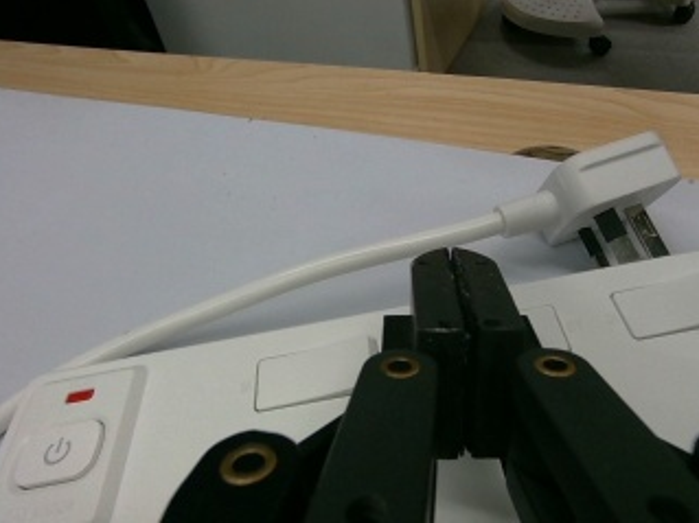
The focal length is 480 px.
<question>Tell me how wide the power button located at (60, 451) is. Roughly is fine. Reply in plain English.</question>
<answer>The true width of the power button located at (60, 451) is 2 centimeters.</answer>
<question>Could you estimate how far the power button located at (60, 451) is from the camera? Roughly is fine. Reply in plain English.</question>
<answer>Measured from the camera, the power button located at (60, 451) is 10 centimeters away.</answer>
